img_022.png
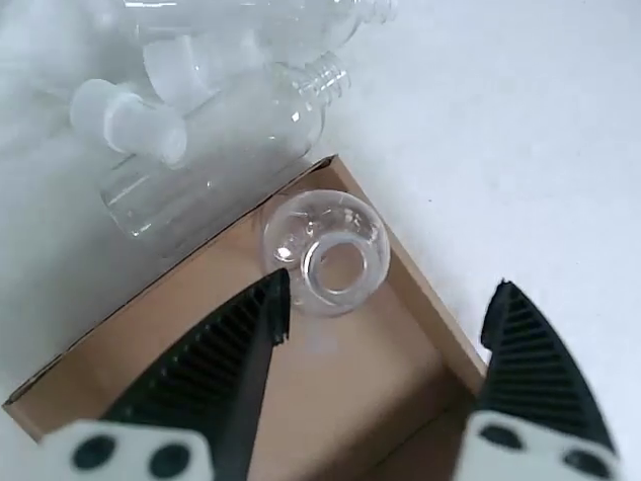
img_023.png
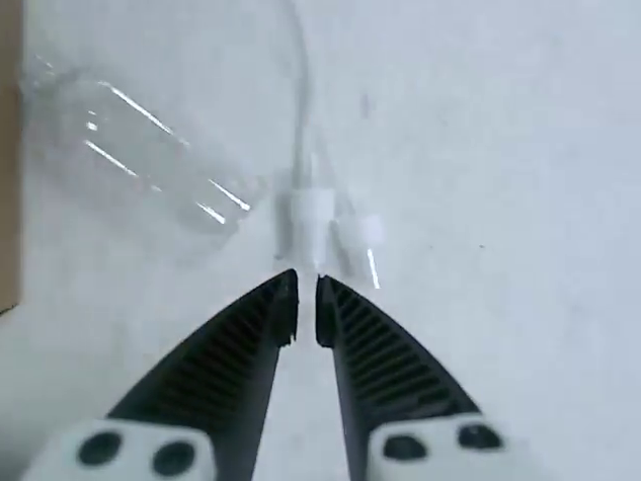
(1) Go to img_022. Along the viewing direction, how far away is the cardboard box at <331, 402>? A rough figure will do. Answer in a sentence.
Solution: The camera is 0.24m from the cardboard box at <331, 402>.
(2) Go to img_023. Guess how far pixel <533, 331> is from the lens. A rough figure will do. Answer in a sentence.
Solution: That's 0.28m.
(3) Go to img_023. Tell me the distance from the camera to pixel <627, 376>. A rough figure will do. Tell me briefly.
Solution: About 0.29m.
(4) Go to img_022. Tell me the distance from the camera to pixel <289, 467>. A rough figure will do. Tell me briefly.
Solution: Maybe 0.24m.
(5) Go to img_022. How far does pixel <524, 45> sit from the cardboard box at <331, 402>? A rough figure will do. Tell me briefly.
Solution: Somewhere around 0.21m.
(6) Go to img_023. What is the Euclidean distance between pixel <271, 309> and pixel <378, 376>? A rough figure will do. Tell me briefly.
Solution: Around 0.04m, point to point.
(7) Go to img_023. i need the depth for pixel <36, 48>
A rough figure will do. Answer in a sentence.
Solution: I'd say 0.21m.
